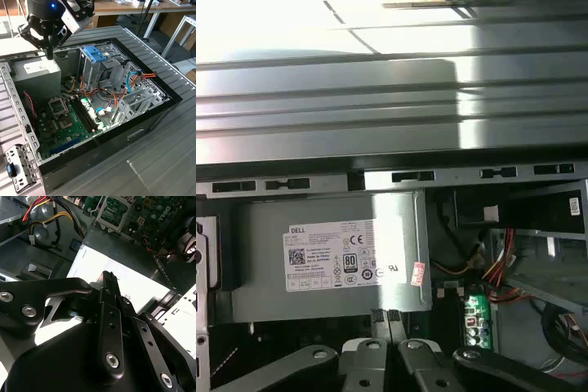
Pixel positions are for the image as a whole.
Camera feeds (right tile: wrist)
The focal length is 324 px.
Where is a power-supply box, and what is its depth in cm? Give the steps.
Location: (332, 252)
Opposite edges: (240, 261), (427, 250)
Size in the image = √((427 - 240)² + (261 - 250)²) = 187 px
Real size ≈ 12.0 cm
Distance = focal length · real size / size in the image = 324 · 12.0 / 187 = 20.8 cm
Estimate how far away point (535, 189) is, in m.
0.278
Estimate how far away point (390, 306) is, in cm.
20.8
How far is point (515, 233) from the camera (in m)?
0.317
